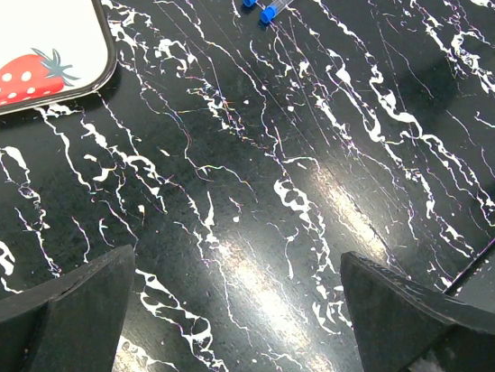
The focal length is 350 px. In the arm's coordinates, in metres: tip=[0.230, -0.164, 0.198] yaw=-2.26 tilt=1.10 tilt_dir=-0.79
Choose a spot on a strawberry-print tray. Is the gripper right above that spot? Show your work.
Strawberry-print tray: pixel (31, 50)
Spot straight below the gripper: (203, 275)
Gap right in the picture: about -0.173 m
Gap up in the picture: about 0.210 m
Picture right, in the arm's axes = (cos(yaw), sin(yaw)) = (cos(-2.26), sin(-2.26)) = (-0.636, -0.772)
Picture up, in the arm's axes = (-sin(yaw), cos(yaw)) = (0.772, -0.636)
Move = gap right * picture right + gap up * picture up = -0.173 * (-0.636, -0.772) + 0.210 * (0.772, -0.636) = (0.272, 0.000) m
Target = tip + move = (0.230, -0.164) + (0.272, 0.000) = (0.502, -0.164) m
Distance to move = sqrt(0.272^2 + 0.000^2) = 0.272 m
Lined up (within 0.02 m)? 0.272 >= 0.02, so no
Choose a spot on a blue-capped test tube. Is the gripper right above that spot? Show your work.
Blue-capped test tube: pixel (279, 5)
Spot straight below the gripper: (203, 275)
Gap right in the picture: about 0.077 m
Gap up in the picture: about 0.304 m
Picture right, in the arm's axes = (cos(yaw), sin(yaw)) = (cos(-2.26), sin(-2.26)) = (-0.636, -0.772)
Picture up, in the arm's axes = (-sin(yaw), cos(yaw)) = (0.772, -0.636)
Move = gap right * picture right + gap up * picture up = 0.077 * (-0.636, -0.772) + 0.304 * (0.772, -0.636) = (0.186, -0.253) m
Target = tip + move = (0.230, -0.164) + (0.186, -0.253) = (0.416, -0.417) m
Distance to move = sqrt(0.186^2 + (-0.253)^2) = 0.314 m
Lined up (within 0.02 m)? 0.314 >= 0.02, so no
